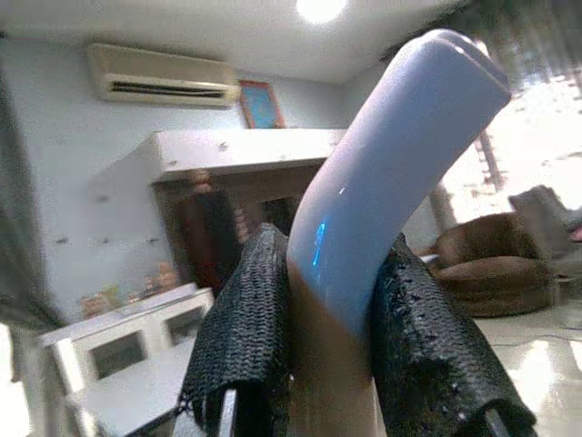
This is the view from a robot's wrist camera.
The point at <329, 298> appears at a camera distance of 0.074 m.
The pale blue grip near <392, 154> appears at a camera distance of 0.073 m.
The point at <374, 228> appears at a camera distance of 0.072 m.
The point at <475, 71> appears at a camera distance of 0.068 m.
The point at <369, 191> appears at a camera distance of 0.073 m.
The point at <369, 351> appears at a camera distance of 0.077 m.
